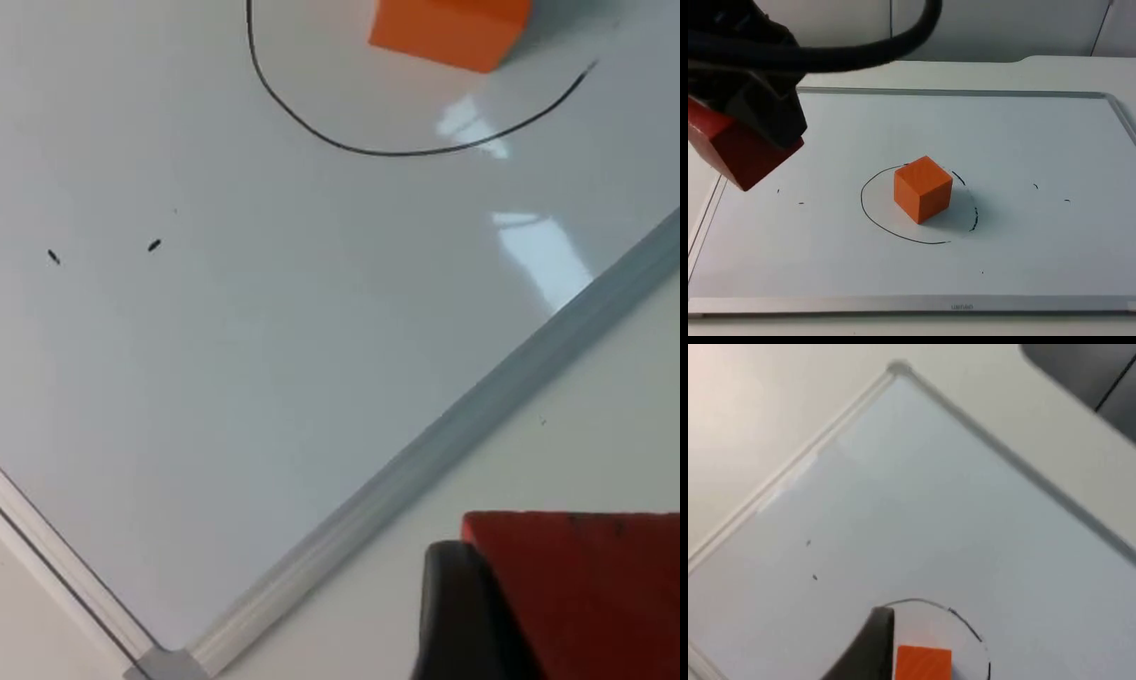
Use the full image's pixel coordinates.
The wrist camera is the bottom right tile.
how far away is the orange cube located at <922, 663> from the camera in this shot
[cm] Leave out the unit.

34.6

How far are the spot at pixel <882, 378> and the orange cube located at <922, 663> from each other? [cm] Leave out the unit.

34.4

Find the depth of the spot at pixel <1070, 560>. [cm] Leave out the unit.

47.0

Give the depth of the spot at pixel <727, 439> relative to the camera. [cm] Leave out the unit.

49.4

Could you estimate how far the spot at pixel <882, 378> is from the camera? [cm] Leave out the unit.

52.3

